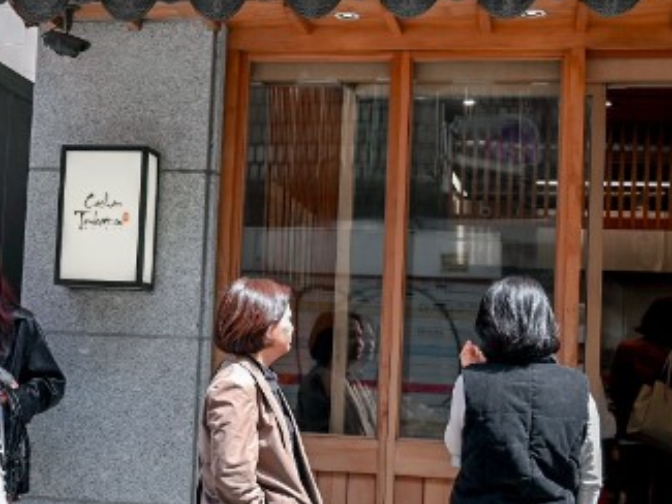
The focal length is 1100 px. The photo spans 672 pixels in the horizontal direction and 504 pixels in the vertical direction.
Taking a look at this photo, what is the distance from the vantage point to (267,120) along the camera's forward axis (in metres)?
5.42

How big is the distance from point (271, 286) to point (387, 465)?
1469 mm

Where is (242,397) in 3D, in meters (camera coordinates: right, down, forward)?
(-0.33, 0.51, 3.82)

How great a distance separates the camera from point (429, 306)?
522 cm

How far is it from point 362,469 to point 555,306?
1175 millimetres

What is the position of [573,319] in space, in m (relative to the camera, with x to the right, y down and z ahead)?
(1.06, 0.30, 4.94)

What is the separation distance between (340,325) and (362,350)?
0.54 ft

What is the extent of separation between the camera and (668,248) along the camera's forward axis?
11702mm

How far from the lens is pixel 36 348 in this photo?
15.5 ft

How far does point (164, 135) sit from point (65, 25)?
73 cm

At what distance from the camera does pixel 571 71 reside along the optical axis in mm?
5093

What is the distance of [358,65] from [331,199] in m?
0.67

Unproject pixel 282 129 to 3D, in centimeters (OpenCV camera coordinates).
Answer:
(-27, -60, 541)

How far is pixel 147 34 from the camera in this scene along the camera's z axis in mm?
5246

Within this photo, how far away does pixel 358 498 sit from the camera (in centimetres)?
516

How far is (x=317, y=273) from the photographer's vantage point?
210 inches

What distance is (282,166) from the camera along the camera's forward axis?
212 inches

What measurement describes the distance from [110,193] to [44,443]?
47.9 inches
